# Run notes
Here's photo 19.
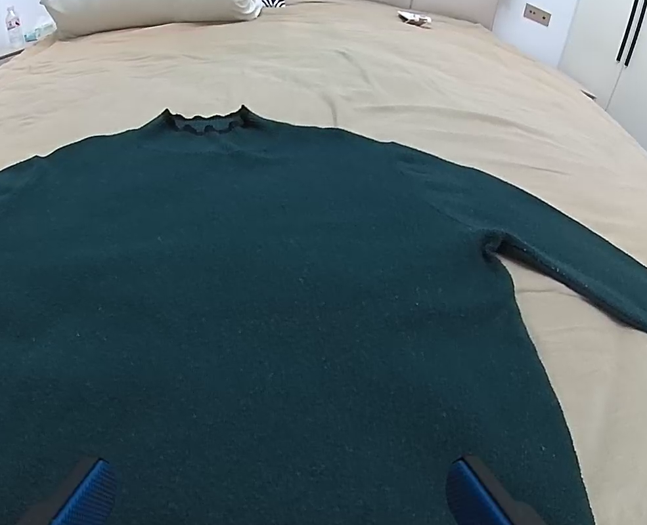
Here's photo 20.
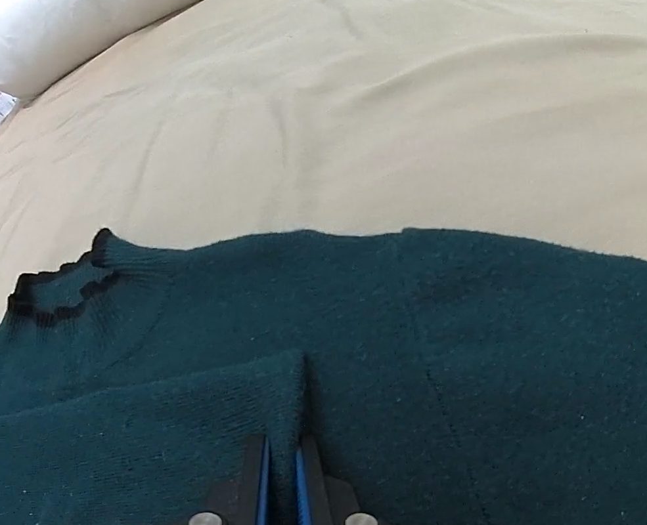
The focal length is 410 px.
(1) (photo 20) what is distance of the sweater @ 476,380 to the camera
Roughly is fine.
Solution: That's 5 inches.
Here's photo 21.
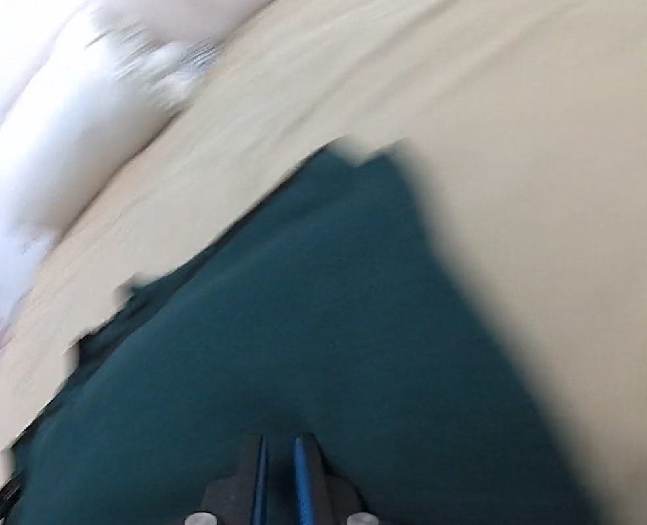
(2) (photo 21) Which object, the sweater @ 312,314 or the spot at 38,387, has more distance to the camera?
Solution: the spot at 38,387
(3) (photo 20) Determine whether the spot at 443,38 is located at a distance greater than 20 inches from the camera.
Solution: no
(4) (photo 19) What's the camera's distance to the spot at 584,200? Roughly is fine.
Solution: 17 inches from the camera.
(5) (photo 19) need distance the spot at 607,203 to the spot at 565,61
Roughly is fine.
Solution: Roughly 84 inches in a straight line.
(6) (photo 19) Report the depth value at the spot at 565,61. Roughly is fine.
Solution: I'd estimate 74 inches.
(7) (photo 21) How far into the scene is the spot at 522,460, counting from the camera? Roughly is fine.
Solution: Somewhere near 3 inches.
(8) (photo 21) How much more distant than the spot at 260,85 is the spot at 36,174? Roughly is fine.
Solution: My estimate is 13 inches.
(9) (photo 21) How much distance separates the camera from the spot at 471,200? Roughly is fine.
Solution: I'd estimate 6 inches.
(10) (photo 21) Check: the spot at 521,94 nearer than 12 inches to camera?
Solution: yes
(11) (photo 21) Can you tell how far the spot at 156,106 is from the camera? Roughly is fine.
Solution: 37 inches or so.
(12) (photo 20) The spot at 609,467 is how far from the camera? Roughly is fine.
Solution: Roughly 3 inches.
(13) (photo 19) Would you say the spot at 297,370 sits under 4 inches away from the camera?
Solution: no
